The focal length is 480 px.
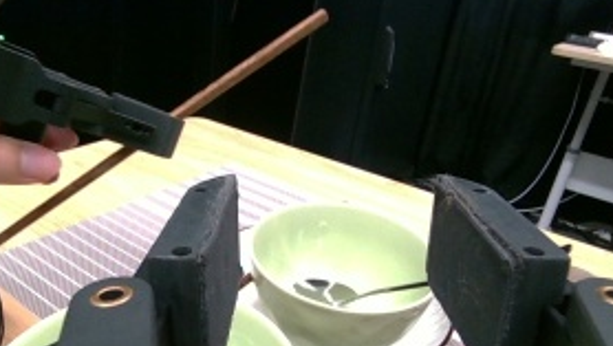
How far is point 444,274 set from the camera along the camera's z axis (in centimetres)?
9.8

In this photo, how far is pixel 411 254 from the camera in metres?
0.329

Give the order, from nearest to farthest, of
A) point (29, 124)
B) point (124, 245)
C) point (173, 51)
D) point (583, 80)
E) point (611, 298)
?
point (611, 298), point (29, 124), point (124, 245), point (173, 51), point (583, 80)

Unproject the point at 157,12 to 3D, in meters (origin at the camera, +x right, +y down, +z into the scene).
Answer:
(-0.428, -0.462, 1.390)

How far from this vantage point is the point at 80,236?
0.410 m

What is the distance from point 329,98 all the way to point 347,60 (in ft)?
0.468

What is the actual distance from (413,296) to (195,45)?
1.399 metres

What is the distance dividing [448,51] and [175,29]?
1173 mm

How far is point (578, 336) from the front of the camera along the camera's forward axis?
64 millimetres

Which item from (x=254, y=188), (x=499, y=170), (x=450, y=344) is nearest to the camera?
(x=450, y=344)

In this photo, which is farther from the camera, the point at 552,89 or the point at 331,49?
the point at 552,89

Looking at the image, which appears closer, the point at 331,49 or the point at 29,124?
the point at 29,124

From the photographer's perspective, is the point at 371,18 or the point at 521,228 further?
the point at 371,18

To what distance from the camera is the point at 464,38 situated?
81.23 inches

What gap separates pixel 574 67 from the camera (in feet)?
6.120

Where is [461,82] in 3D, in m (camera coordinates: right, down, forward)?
(0.677, -0.392, 2.127)

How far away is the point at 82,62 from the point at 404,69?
1.091m

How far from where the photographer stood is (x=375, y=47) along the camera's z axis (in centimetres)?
155.5

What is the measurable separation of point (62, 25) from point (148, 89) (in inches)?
12.62

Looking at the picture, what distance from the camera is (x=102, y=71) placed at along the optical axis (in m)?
1.298

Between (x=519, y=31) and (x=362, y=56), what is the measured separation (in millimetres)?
776

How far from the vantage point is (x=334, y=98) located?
167.4 centimetres

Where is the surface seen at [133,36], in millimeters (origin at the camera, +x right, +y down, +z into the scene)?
(-485, -382, 1349)
